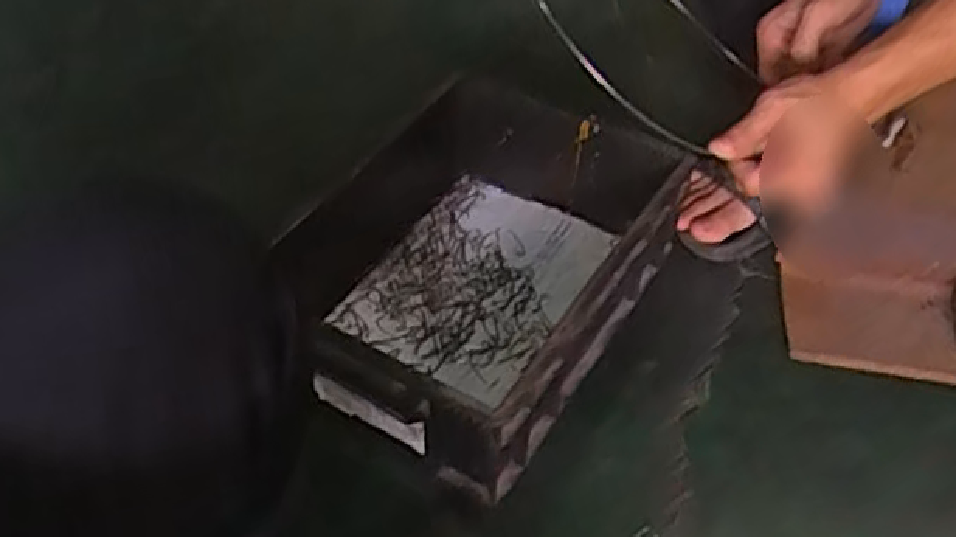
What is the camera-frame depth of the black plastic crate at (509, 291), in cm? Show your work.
Opposite edges: (674, 146), (449, 480)
Actual size across the view ≈ 34.5 cm
Size in pixels = √((674 − 449)² + (480 − 146)²) = 403 px
Focal length ≈ 920 px
Depth = focal length × actual size / size in pixels = 920 × 34.5 / 403 = 78.8 cm
